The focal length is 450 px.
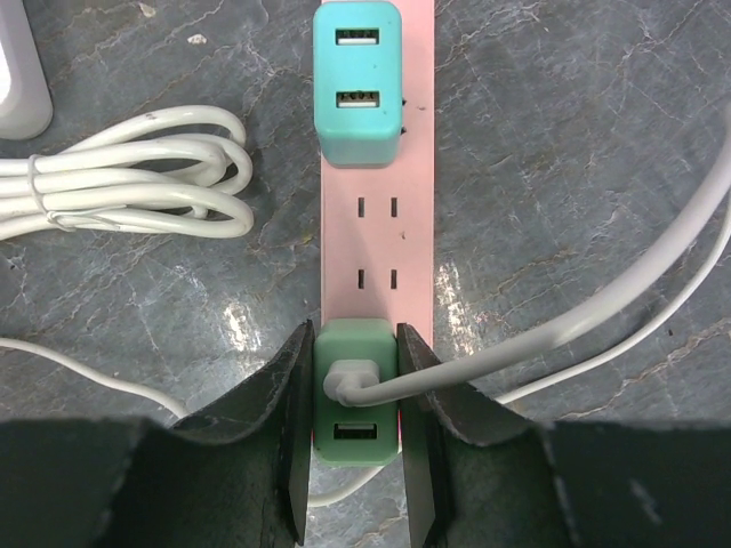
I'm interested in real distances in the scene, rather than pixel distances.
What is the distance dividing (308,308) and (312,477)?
78 millimetres

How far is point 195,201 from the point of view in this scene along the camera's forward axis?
0.17 metres

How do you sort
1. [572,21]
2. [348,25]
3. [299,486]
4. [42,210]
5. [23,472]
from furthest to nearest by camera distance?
[572,21] → [42,210] → [348,25] → [299,486] → [23,472]

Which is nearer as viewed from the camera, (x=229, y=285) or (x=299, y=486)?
(x=299, y=486)

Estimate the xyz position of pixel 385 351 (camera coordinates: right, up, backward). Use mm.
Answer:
(6, -22, -130)

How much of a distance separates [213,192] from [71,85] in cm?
9.8

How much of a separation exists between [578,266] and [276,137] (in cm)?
14.8

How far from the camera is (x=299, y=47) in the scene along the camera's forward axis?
19.8cm

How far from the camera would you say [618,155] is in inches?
7.86

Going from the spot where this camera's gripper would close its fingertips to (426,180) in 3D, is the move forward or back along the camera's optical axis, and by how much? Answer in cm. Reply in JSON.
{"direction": "forward", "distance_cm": 2.3}

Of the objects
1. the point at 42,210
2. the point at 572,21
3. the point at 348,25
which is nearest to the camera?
the point at 348,25

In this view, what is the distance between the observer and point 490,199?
0.20 meters

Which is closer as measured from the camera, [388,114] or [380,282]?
[388,114]

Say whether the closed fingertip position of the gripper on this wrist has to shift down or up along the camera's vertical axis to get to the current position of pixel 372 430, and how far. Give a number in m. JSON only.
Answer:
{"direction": "down", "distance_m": 0.024}

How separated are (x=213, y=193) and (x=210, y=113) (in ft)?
0.12

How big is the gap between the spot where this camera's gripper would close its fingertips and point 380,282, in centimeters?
3.2

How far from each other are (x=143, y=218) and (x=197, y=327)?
0.173 feet

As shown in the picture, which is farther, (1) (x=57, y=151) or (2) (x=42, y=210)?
(1) (x=57, y=151)

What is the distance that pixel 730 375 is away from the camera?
0.20 metres

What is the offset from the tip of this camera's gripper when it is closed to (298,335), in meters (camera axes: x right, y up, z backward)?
(-0.018, 0.002, 0.012)

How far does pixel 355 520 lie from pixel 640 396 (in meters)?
0.14

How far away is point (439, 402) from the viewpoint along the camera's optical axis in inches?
3.36

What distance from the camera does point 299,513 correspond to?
9.2cm

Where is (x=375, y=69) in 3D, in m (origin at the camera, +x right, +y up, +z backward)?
(0.003, 0.059, -0.126)

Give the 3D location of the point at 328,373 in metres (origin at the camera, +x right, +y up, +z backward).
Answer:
(-0.010, -0.027, -0.124)

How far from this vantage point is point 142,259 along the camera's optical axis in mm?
201

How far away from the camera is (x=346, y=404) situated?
0.387ft
